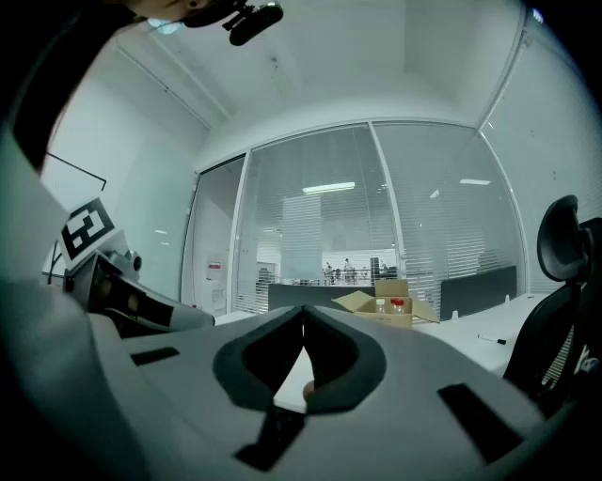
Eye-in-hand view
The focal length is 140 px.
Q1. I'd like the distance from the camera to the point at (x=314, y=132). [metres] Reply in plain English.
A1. The estimated depth of the point at (x=314, y=132) from the camera is 1.194 m.

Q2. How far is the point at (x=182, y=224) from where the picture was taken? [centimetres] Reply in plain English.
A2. In this image, the depth of the point at (x=182, y=224) is roughly 147.7 cm.

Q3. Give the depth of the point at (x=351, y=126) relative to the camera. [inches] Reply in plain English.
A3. The estimated depth of the point at (x=351, y=126) from the camera is 42.8 in.

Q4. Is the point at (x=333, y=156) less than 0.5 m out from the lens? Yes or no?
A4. no

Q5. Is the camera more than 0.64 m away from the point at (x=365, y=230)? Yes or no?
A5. yes

